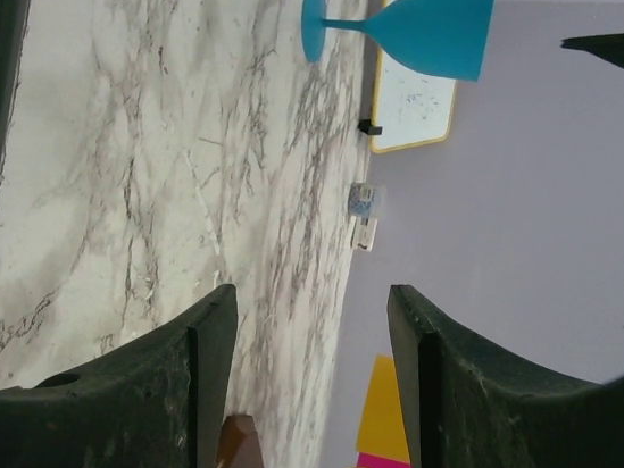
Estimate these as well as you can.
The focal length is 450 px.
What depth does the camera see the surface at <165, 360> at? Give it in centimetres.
About 8.5 cm from the camera.
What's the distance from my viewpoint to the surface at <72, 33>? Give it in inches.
Estimated at 7.1 in.
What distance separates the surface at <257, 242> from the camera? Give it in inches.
15.5 in.
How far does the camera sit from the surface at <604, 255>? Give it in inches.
Roughly 29.6 in from the viewpoint.
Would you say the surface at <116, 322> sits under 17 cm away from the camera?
no
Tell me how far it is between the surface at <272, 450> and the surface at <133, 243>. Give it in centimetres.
Close to 39.4 cm.
